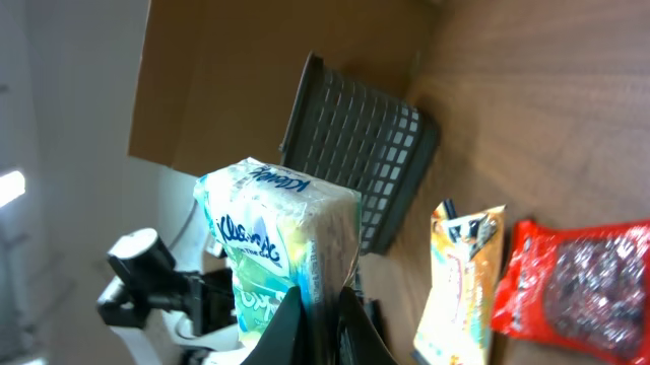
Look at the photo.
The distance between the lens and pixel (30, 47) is 206.6 cm.
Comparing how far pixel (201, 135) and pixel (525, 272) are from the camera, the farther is pixel (201, 135).
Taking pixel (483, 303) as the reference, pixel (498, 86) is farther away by 13.0 cm.
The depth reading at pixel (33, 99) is 215.9 cm.
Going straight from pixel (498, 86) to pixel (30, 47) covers 272.6 cm.
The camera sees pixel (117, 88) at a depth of 221.4 cm.
